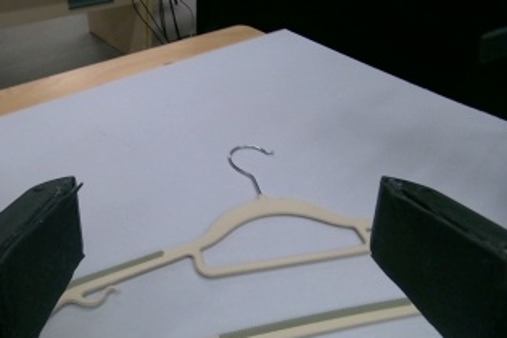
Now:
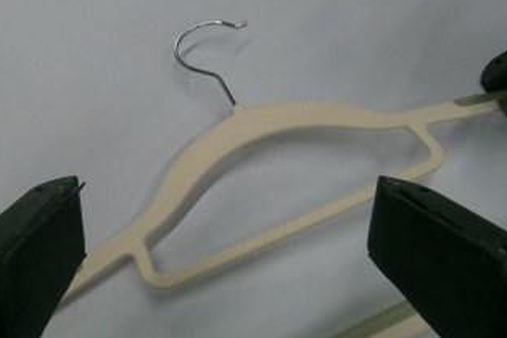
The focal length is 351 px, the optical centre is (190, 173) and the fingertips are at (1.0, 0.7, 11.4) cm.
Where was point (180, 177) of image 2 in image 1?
[224, 224]
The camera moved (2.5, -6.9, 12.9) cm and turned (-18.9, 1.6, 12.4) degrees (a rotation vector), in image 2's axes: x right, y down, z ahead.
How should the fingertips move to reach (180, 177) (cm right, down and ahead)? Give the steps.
Match in image 1: (224, 224)
Lens distortion: small
With the camera's turn undone = (224, 224) rotated by (18.9, -1.6, -12.4) degrees = (212, 100)
Shift in y = 100 - 177 = -77 px
Pixels from centre = 100 - 173 = -73 px
Depth = (focal length × move down - pixels from centre × move ahead) / shift = (351 × (-6.9) - (-73) × 12.9) / (-77) = (-2421.9 - (-941.7)) / (-77) = -1480.2 / (-77) = 19.2 cm
Right of the camera = (x - centre x) × depth / focal length = (180 - 190) × 19.2 / 351 = -0.5 cm
Down from the camera = (y - centre y) × depth / focal length = (177 - 173) × 19.2 / 351 = 0.2 cm
Offset = (right, down, depth) - fingertips = (-0.5, 0.2, 19.2) - (1.0, 0.7, 11.4) = (-1.5, -0.5, 7.8) cm
Between the fingers? no
